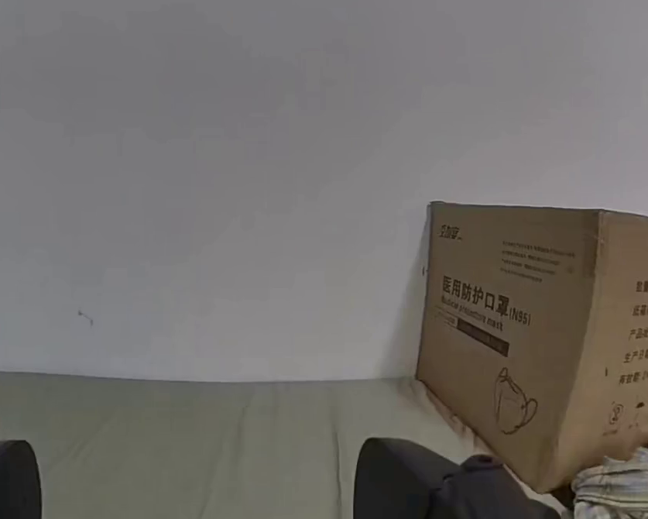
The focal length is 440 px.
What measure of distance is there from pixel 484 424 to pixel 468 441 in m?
0.060

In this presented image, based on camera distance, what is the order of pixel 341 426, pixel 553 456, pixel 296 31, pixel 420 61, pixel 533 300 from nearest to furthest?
pixel 553 456 → pixel 533 300 → pixel 341 426 → pixel 296 31 → pixel 420 61

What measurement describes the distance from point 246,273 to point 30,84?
759 mm

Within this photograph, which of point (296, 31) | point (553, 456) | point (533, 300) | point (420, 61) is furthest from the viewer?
point (420, 61)

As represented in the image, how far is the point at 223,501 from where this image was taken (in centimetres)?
61.6

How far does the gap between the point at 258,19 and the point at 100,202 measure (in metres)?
0.631

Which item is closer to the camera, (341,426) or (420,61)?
(341,426)

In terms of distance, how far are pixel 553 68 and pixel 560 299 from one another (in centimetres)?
95.0

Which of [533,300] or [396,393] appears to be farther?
[396,393]

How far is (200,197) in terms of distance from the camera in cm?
105.1

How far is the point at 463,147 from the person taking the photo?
1227mm

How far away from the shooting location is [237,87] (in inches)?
40.99

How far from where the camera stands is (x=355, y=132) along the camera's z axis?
1.138m

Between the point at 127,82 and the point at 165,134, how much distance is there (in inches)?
6.68

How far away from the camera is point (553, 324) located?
2.438ft

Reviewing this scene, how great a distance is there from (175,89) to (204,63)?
0.331 feet

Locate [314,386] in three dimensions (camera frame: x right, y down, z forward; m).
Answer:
(-0.015, 0.332, 1.133)

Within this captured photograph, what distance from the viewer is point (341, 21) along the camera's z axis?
109.0cm

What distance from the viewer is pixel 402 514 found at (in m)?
0.090

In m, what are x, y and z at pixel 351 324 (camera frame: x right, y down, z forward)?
(0.077, 0.174, 1.202)

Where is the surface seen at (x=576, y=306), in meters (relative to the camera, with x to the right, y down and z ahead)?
(0.437, 0.076, 0.690)

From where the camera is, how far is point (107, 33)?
0.931 m
